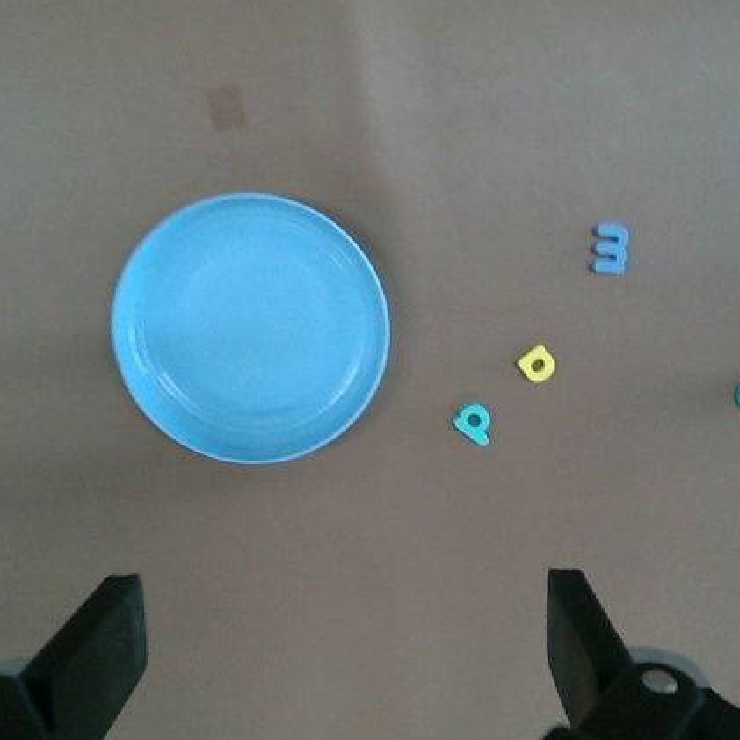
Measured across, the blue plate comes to 0.20 m.
